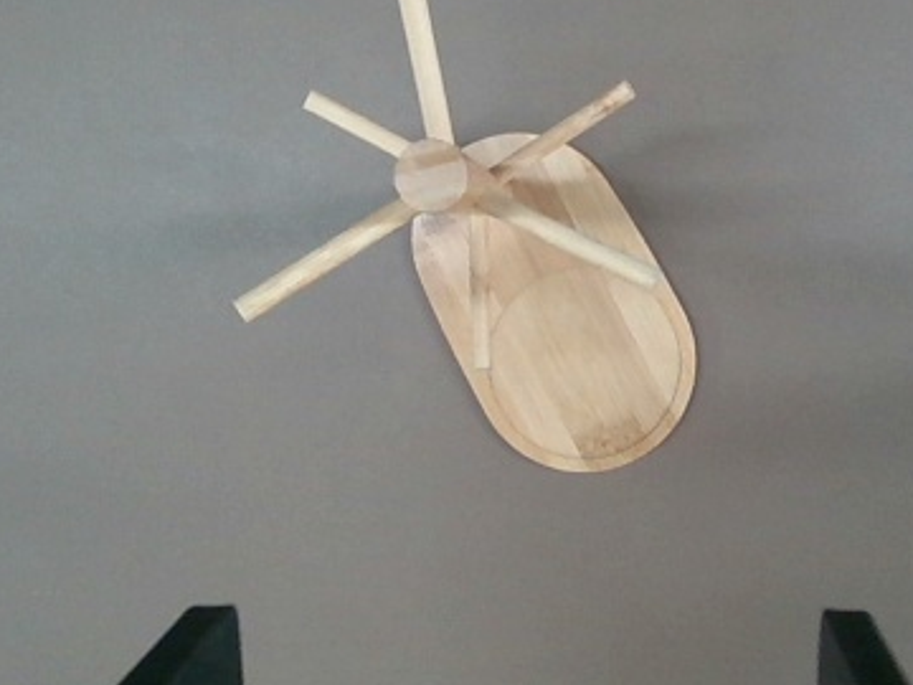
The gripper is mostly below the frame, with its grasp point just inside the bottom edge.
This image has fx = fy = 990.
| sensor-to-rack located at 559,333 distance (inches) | 24 |
